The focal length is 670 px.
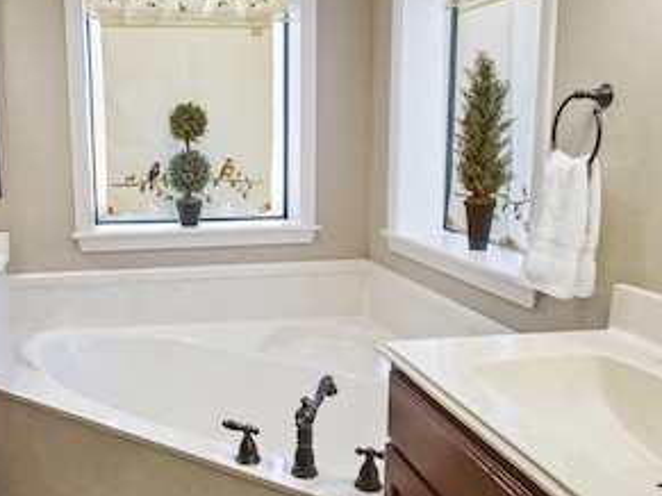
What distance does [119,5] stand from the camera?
8.69ft

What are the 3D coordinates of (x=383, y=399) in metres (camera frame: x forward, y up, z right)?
(2.50, -0.55, 0.17)

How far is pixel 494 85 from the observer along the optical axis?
234cm

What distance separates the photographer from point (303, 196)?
2.96m

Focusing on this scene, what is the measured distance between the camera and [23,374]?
7.51 ft

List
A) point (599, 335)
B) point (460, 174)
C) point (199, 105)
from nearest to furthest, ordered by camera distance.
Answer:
1. point (599, 335)
2. point (460, 174)
3. point (199, 105)

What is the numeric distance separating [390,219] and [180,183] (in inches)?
35.7

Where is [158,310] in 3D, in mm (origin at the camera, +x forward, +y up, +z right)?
(2837, -273, -764)

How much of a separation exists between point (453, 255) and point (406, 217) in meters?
0.48

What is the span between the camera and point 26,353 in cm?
246

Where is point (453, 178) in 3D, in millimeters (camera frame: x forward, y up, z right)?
(2794, 282, 473)

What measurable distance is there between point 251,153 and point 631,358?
1942 millimetres

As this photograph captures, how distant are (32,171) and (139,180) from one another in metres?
0.48

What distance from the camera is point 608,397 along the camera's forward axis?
57.8 inches

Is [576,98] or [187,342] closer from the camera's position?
[576,98]

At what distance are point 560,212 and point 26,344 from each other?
2012 millimetres

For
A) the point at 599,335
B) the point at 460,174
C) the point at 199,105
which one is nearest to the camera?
the point at 599,335

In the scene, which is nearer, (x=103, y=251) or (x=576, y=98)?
(x=576, y=98)

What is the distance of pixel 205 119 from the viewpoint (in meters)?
2.88

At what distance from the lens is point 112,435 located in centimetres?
193

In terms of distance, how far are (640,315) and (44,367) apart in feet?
6.48

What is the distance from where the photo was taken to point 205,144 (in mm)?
2945
